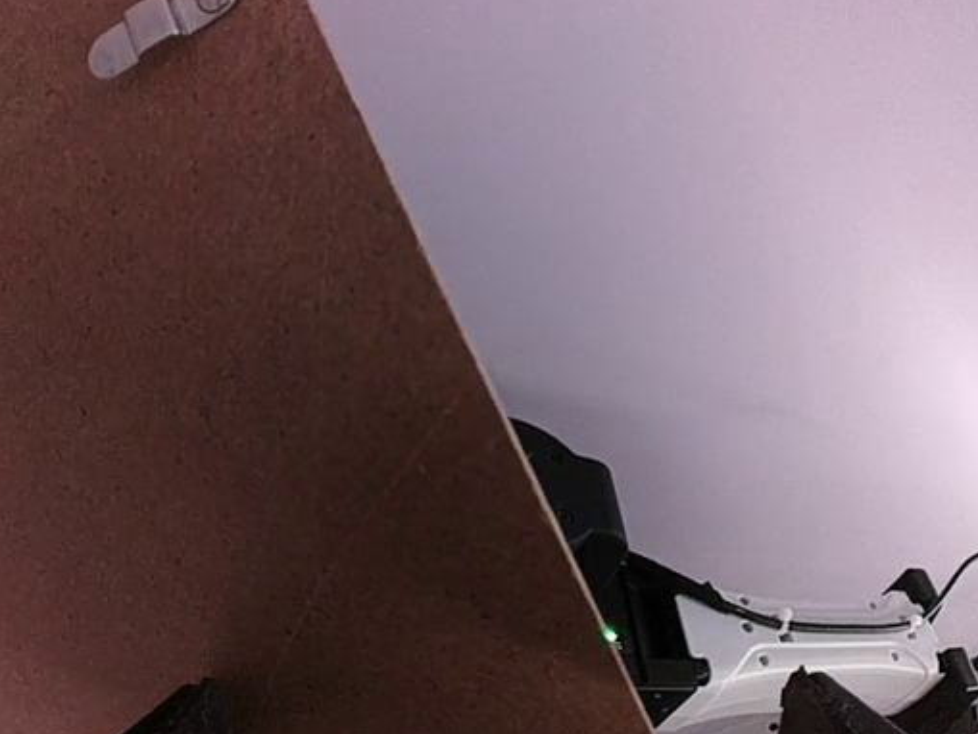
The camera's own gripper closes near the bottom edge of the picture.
### Aligning with the small white clip at pixel column 160, row 18. Lateral correction? Vertical correction?
[A] left 4.7 centimetres and up 10.0 centimetres
[B] right 4.7 centimetres and up 10.0 centimetres
[C] left 4.7 centimetres and down 10.0 centimetres
[D] right 4.7 centimetres and down 10.0 centimetres
A

### How far away does the small white clip at pixel column 160, row 18 sit from the point where this was shot?
[A] 3.8 centimetres
[B] 15.6 centimetres
[C] 7.7 centimetres
C

